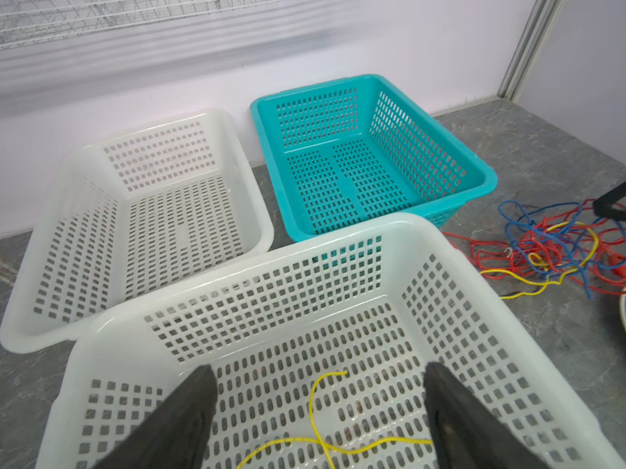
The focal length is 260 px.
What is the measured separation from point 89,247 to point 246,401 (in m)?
0.30

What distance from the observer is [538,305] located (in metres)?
0.33

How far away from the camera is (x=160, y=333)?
0.854 ft

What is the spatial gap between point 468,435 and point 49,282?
0.40 meters

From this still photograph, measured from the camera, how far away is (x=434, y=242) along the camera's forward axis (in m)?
0.26

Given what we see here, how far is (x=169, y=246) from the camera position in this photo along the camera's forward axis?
42.0 cm

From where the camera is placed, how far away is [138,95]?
1.415ft

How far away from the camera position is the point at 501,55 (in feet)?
2.01

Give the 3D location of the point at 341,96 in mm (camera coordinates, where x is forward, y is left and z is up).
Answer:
(522, -57, 257)

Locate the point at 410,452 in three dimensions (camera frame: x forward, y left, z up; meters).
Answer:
(0.249, -0.091, -0.191)

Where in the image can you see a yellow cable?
[310, 405]

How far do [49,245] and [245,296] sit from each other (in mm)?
255

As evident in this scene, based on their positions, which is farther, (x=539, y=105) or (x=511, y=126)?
(x=539, y=105)

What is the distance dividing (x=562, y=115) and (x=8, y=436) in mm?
1030

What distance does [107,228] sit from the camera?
419 mm

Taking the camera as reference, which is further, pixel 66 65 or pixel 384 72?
pixel 384 72

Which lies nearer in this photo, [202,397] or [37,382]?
[202,397]

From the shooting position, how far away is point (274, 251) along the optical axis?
26.4cm
